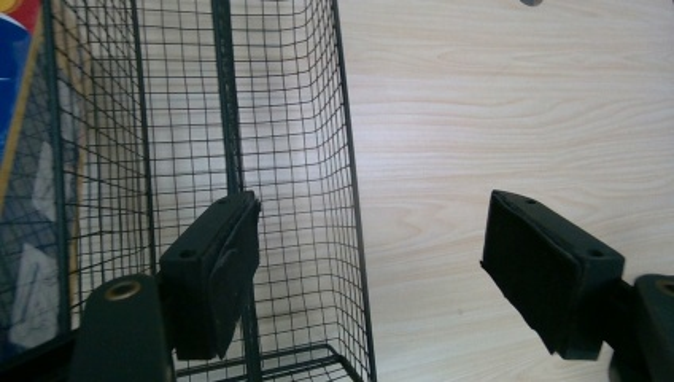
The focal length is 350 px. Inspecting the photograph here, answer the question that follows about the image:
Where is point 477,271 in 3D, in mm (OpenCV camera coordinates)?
(149, 85, 359)

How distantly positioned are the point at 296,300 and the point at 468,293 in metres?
0.178

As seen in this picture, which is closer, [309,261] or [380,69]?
[309,261]

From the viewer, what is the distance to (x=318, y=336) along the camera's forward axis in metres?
0.308

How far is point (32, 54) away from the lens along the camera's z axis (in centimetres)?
17.2

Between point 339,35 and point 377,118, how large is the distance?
13.6 cm

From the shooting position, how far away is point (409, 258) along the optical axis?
338mm

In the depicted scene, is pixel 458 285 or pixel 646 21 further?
pixel 646 21

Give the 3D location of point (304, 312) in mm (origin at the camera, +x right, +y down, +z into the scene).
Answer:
(-28, 109, 307)

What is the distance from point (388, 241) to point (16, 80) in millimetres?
285

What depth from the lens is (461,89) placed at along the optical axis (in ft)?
1.219

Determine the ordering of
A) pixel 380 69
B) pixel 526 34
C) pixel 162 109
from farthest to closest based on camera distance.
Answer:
pixel 526 34
pixel 380 69
pixel 162 109

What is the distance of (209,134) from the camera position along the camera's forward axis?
0.296m

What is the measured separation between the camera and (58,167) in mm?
126

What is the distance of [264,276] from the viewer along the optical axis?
0.300 metres

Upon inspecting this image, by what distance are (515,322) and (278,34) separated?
1.247ft

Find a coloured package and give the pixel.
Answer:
(16, 96)

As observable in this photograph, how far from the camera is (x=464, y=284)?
35.3cm
